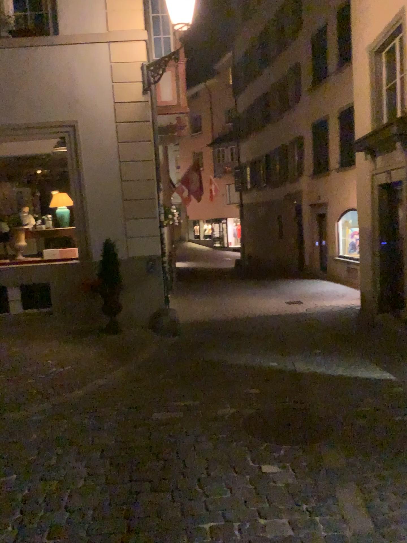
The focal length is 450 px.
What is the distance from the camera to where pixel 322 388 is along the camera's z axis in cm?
445

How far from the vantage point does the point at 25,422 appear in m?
3.83

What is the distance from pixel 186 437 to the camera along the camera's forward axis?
3.48m

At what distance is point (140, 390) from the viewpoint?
182 inches

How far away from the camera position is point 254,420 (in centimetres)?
378

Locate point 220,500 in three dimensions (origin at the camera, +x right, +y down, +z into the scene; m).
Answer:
(0.10, 1.35, 2.58)

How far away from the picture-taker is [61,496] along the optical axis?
2678mm

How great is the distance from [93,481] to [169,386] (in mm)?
1901

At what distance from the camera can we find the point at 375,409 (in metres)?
3.86

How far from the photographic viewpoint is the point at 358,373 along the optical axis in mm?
4652

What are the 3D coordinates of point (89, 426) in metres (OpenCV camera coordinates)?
(-0.93, 1.32, 3.70)

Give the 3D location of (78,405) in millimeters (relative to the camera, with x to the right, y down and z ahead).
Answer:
(-1167, 1312, 4242)

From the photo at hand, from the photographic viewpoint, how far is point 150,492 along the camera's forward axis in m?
2.70

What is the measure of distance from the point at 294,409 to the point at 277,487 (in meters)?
1.32
